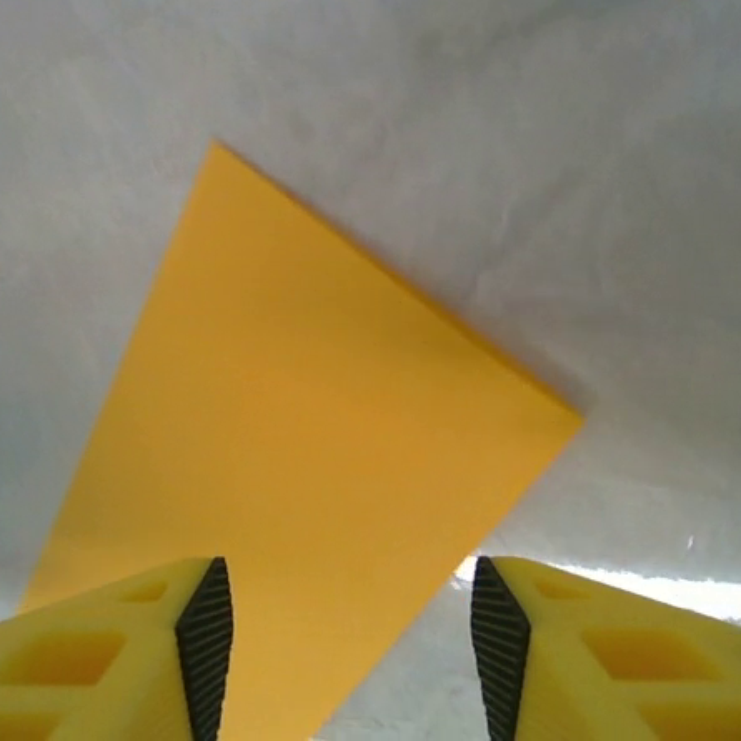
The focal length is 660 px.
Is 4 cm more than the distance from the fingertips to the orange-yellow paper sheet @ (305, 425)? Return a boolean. False
